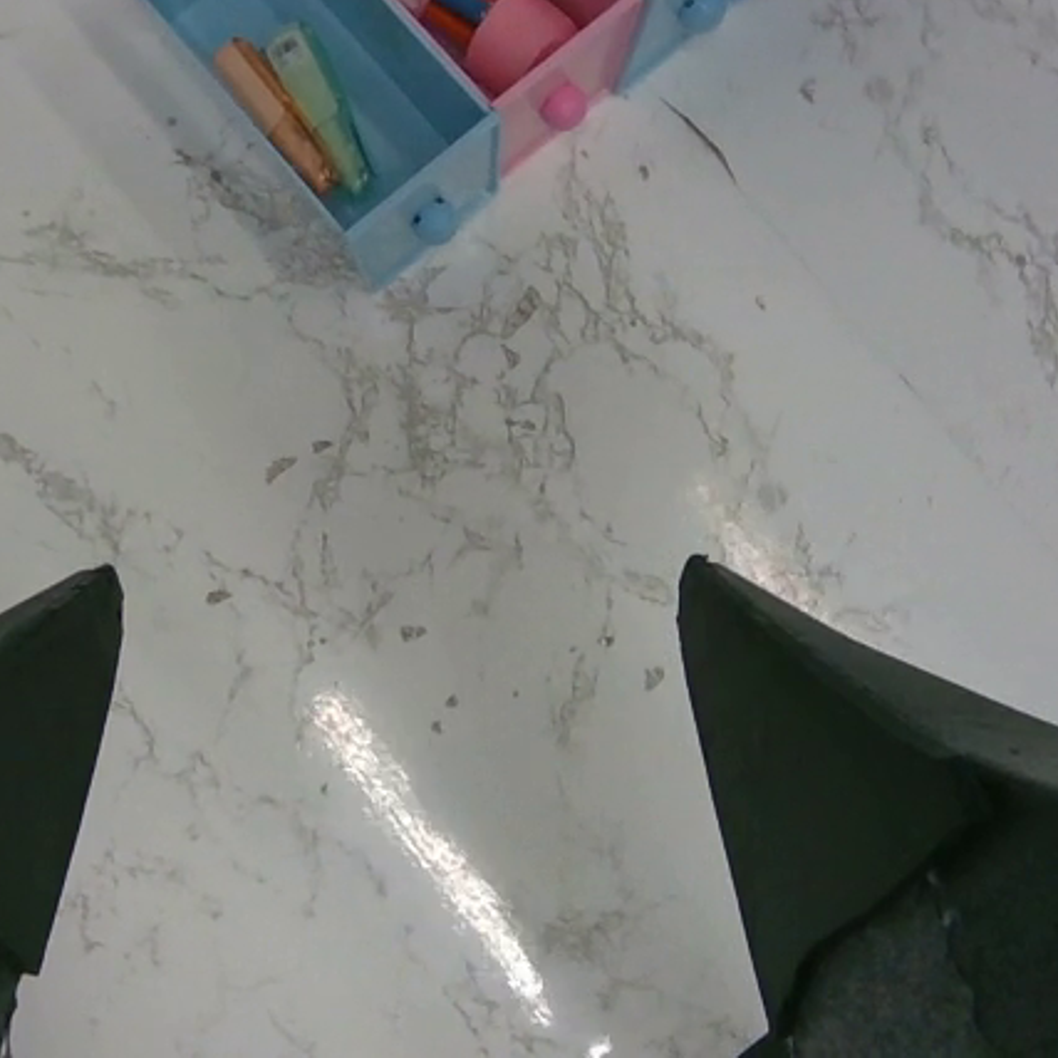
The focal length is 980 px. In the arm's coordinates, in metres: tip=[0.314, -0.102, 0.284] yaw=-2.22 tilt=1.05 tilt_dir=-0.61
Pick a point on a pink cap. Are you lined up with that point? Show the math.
Pink cap: pixel (526, 28)
Spot straight below the gripper: (448, 614)
Gap right in the picture ≈ 0.037 m
Gap up in the picture ≈ 0.239 m
Picture right, in the arm's axes = (cos(yaw), sin(yaw)) = (cos(-2.22), sin(-2.22)) = (-0.605, -0.797)
Picture up, in the arm's axes = (-sin(yaw), cos(yaw)) = (0.797, -0.605)
Move = gap right * picture right + gap up * picture up = 0.037 * (-0.605, -0.797) + 0.239 * (0.797, -0.605) = (0.168, -0.174) m
Target = tip + move = (0.314, -0.102) + (0.168, -0.174) = (0.482, -0.276) m
Length of the move = sqrt(0.168^2 + (-0.174)^2) = 0.242 m
Lined up (within 0.02 m)? 0.242 >= 0.02, so no
